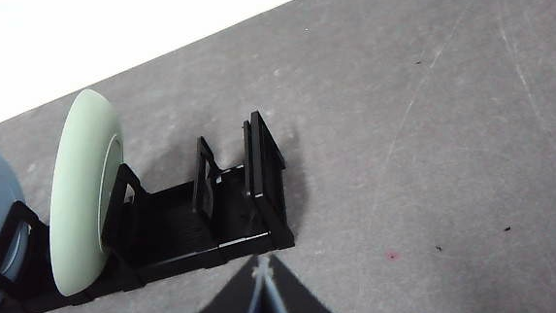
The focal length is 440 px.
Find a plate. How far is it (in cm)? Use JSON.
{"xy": [88, 158], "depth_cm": 35.8}
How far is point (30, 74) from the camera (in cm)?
82.5
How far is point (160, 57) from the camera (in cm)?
79.8
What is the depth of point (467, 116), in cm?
43.6
